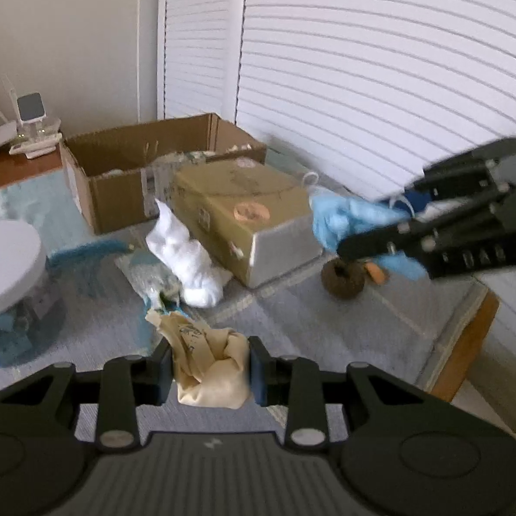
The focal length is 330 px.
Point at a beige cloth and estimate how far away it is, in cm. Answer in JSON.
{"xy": [210, 359], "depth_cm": 13.7}
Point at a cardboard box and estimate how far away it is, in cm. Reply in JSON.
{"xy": [248, 212], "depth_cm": 26.3}
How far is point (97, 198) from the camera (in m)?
0.301
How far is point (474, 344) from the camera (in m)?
0.227
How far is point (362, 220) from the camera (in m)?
0.173
